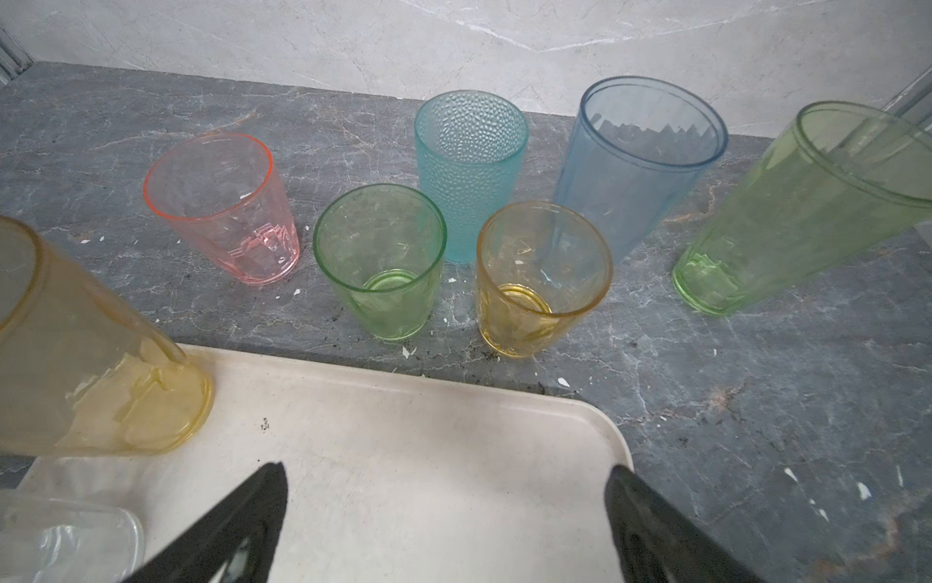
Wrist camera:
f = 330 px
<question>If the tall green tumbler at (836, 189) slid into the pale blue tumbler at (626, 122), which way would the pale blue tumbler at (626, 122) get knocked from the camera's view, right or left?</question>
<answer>left</answer>
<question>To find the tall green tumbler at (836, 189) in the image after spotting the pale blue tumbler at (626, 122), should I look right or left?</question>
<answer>right</answer>
